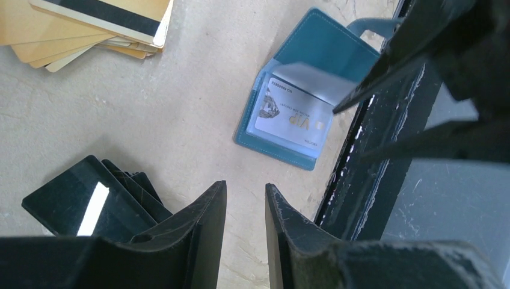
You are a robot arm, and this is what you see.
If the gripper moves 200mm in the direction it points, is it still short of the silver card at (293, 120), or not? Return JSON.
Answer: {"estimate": false}
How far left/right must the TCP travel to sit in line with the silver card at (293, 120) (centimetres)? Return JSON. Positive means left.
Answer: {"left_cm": -4.4}
